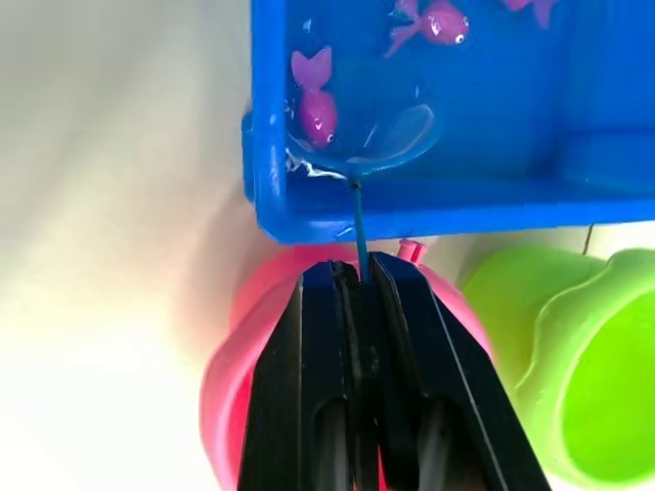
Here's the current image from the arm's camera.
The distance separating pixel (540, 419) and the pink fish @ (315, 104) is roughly 16.7 centimeters.
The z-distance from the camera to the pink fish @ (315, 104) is 17.9 centimeters.
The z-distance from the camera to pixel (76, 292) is 19.3 centimeters.
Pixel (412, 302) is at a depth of 6.8 centimeters.
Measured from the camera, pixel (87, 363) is 19.9 centimeters away.
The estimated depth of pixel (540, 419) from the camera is 16.7 centimeters.
